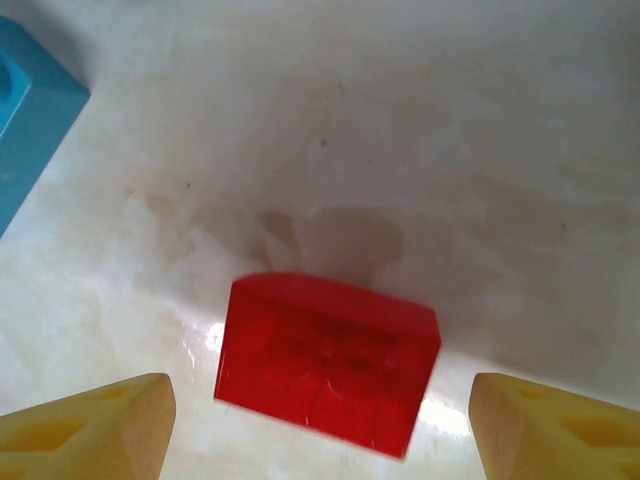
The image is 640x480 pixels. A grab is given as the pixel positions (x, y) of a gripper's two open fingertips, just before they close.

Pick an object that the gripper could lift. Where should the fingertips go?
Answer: [[218, 353], [467, 346]]

